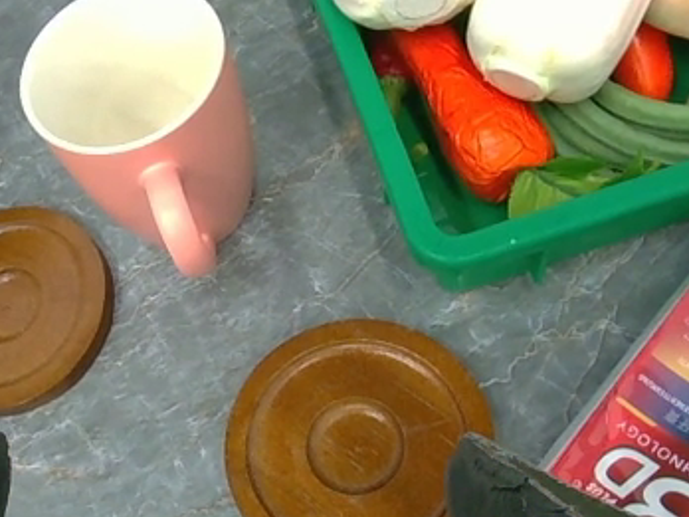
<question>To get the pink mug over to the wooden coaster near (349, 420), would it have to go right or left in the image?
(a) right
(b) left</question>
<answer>a</answer>
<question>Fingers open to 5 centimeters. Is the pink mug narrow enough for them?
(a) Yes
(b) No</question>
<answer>b</answer>
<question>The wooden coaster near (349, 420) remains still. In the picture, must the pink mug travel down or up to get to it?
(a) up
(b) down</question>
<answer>b</answer>
